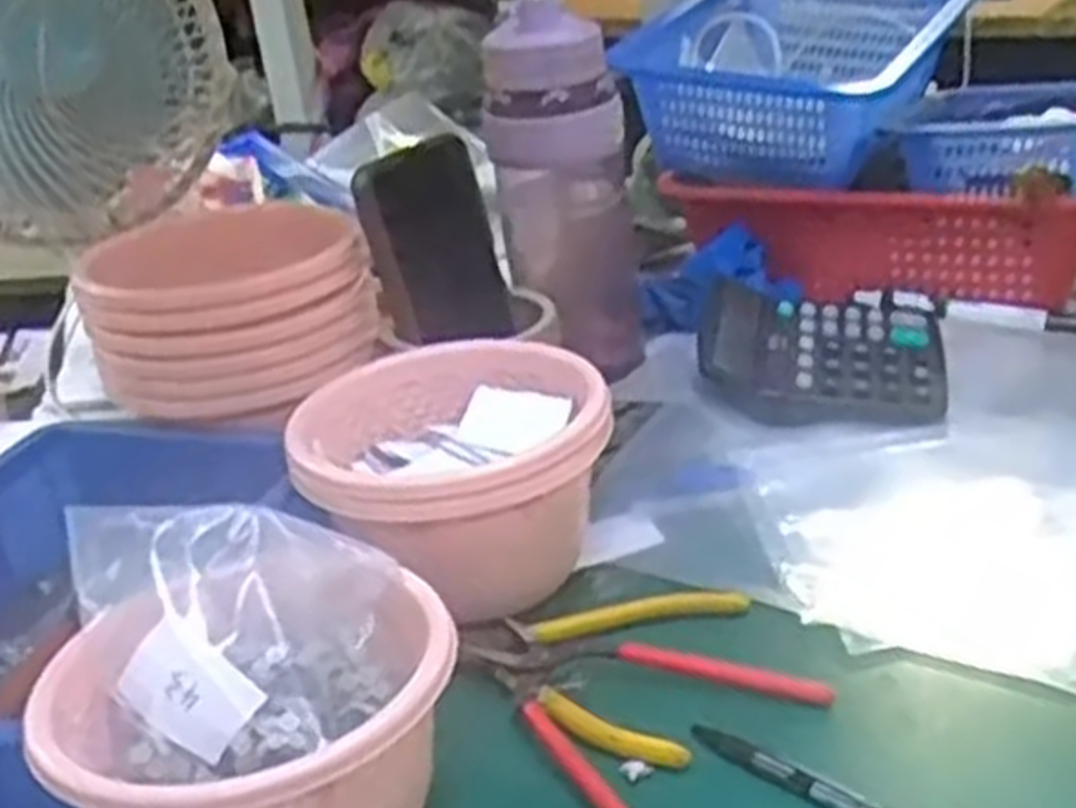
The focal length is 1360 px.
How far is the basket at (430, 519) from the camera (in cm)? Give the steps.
Edge pixels: (284, 433), (612, 433)
Actual size ~ 16.0 cm
Size in pixels = 612 - 284 = 328 px
Depth = focal length * actual size / size in pixels = 1360 * 16.0 / 328 = 66.3 cm
